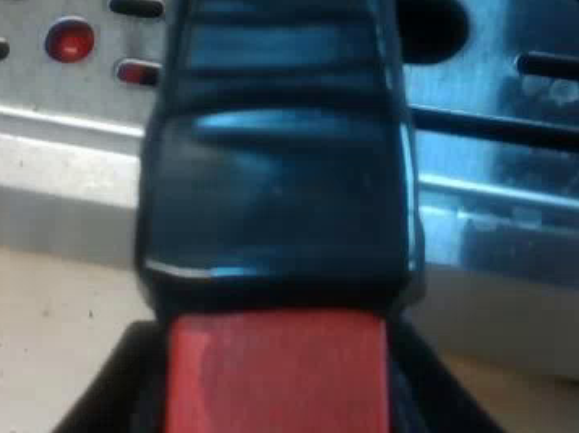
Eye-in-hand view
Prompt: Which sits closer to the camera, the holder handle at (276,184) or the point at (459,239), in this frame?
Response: holder handle at (276,184)

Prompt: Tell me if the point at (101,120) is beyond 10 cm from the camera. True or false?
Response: True.

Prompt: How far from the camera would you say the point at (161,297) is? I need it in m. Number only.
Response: 0.093

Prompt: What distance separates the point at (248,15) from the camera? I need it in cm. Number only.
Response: 10.1

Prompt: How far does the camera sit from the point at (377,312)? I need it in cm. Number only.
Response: 9.3

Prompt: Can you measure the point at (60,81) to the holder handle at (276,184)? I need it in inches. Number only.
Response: 5.1

